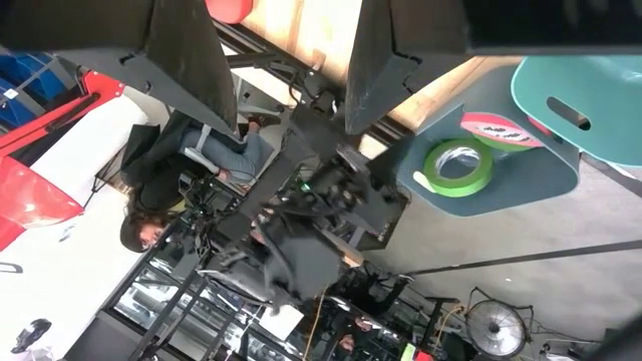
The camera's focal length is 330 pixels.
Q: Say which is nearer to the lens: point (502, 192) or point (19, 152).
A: point (19, 152)
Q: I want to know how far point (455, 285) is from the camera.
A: 365.4 cm
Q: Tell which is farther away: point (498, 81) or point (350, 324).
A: point (350, 324)
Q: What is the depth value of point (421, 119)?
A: 63.6 cm
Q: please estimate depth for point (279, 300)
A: 31.0 cm
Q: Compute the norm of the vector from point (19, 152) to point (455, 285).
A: 396.9 cm
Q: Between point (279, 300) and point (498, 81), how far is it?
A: 39.7 cm
